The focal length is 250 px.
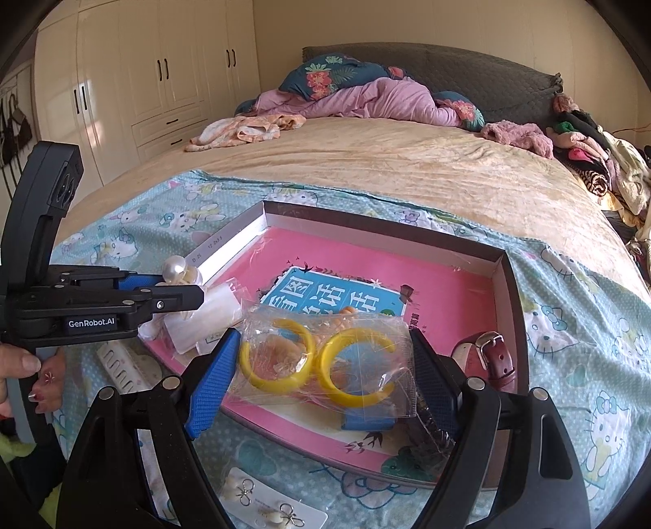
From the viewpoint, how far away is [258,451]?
0.125 meters

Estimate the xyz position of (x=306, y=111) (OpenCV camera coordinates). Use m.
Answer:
(-0.096, -0.875, 1.206)

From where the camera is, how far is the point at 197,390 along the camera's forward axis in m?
0.064

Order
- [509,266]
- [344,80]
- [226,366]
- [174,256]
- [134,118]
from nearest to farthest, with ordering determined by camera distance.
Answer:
[226,366] → [174,256] → [509,266] → [344,80] → [134,118]

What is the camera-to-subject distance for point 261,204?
0.309 meters

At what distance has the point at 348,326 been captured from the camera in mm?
110

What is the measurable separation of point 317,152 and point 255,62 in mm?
2547

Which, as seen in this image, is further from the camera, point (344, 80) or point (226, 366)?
point (344, 80)

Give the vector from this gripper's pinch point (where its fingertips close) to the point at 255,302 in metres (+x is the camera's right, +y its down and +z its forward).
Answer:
(-0.064, -0.004, 0.095)

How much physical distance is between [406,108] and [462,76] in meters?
0.732

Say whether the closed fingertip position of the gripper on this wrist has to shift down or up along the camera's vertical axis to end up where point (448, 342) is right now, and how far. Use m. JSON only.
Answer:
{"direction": "down", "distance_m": 0.025}

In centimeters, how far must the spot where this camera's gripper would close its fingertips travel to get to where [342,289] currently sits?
10.2

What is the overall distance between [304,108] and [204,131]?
0.593 meters

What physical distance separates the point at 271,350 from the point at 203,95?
2604 mm

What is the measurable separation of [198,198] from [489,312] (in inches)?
19.40

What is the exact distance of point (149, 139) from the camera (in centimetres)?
153.1

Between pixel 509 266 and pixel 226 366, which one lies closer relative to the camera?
pixel 226 366

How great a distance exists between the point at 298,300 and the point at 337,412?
0.349 feet

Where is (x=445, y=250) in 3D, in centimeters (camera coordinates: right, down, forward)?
(13.1, -1.9, 24.5)

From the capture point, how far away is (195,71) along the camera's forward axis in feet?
5.044

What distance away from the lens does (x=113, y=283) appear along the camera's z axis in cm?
15.0

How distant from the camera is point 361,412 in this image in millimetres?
90

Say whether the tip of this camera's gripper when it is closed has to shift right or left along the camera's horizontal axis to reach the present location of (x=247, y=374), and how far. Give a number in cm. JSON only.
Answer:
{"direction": "left", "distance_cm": 3.3}

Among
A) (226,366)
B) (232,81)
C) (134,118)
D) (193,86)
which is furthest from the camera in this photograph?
(232,81)

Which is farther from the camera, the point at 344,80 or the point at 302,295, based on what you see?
the point at 344,80

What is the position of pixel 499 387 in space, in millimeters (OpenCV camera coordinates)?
(86, 59, 89)

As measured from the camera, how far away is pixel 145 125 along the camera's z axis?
1.440m
